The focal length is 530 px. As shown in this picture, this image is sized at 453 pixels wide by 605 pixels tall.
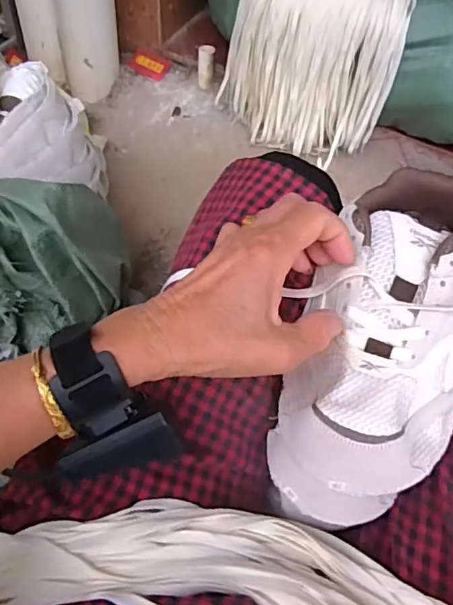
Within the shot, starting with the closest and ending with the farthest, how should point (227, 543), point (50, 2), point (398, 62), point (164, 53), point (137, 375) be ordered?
1. point (137, 375)
2. point (227, 543)
3. point (398, 62)
4. point (50, 2)
5. point (164, 53)

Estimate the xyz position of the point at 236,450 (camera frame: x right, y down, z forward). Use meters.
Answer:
(0.005, 0.098, 0.371)

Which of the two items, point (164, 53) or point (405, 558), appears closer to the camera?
point (405, 558)

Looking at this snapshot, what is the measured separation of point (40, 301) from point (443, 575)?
0.487 metres

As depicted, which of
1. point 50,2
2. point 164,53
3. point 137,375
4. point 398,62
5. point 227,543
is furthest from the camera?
point 164,53

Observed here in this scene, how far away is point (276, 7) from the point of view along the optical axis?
0.781 meters

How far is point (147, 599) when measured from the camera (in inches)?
11.54

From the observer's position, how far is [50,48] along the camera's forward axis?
3.306 feet

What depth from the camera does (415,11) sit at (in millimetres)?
764

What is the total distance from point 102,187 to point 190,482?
640 millimetres

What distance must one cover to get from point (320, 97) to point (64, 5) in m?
0.505

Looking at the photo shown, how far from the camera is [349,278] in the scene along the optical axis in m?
0.349

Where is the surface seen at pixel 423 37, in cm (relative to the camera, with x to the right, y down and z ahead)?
(28.7, -39.0, 77.0)

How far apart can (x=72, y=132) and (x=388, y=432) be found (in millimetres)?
580

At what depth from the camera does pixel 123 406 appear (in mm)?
307

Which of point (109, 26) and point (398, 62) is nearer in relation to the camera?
point (398, 62)

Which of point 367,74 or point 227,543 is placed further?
point 367,74

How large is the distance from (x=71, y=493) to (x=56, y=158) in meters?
0.477

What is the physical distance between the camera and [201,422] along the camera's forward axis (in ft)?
1.197

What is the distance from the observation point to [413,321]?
1.109 feet

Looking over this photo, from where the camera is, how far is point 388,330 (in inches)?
13.32

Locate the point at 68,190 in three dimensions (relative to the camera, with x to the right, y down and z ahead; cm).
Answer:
(-19.1, -13.6, 61.7)

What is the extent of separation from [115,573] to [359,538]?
0.161 m
